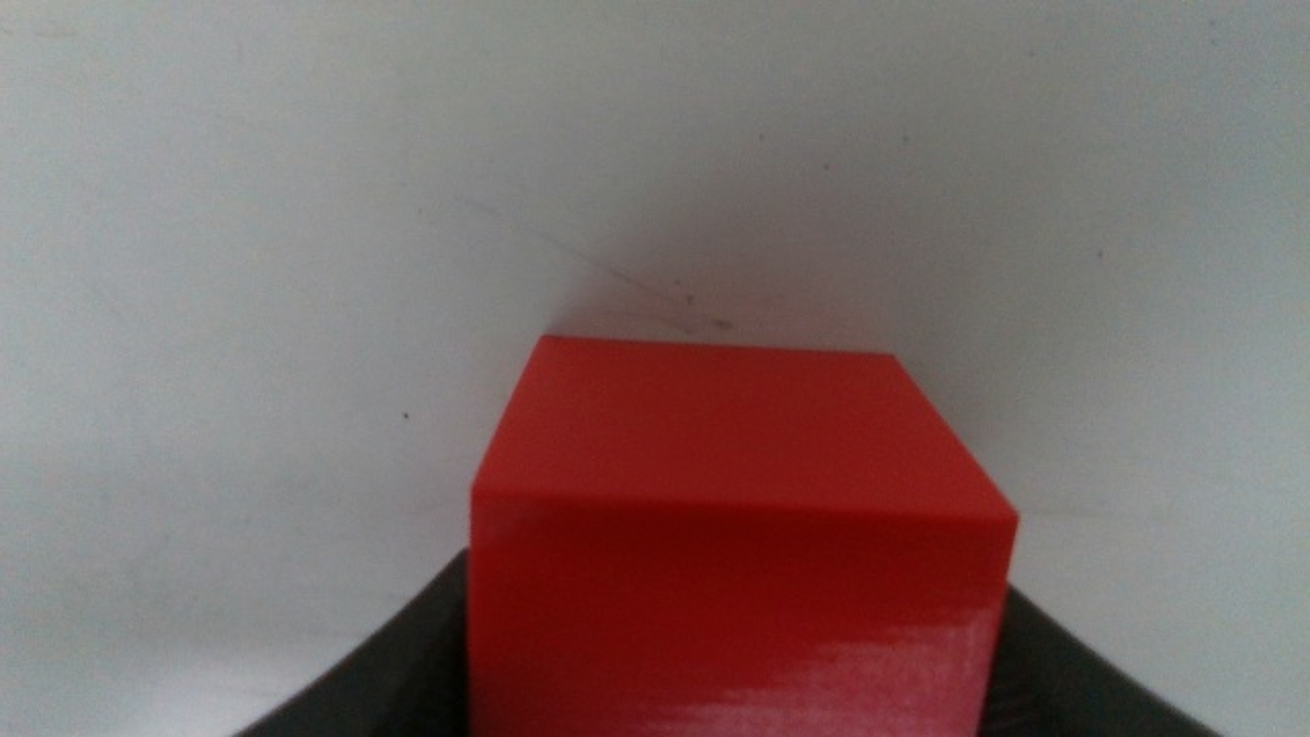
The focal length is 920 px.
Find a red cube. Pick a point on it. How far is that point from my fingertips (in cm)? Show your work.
Where the fingertips would meet: at (698, 622), depth ≈ 11.9 cm
Red cube: at (739, 510), depth ≈ 8.1 cm
Ahead = object depth - fingertip depth = 8.1 - 11.9 = -3.8 cm
Right of the fingertips ≈ 0.1 cm
Down from the fingertips ≈ -2.0 cm
Total distance = sqrt(ahead^2 + right^2 + down^2) = sqrt((-3.8)^2 + 0.1^2 + (-2.0)^2) = 4.3 cm
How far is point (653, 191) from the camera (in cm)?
11.9
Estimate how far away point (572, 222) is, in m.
0.12
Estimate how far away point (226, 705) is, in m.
0.14
